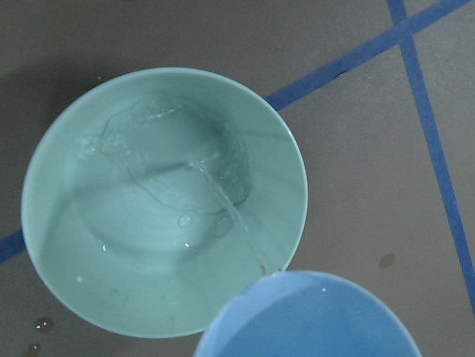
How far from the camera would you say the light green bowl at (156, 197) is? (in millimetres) 217 millimetres
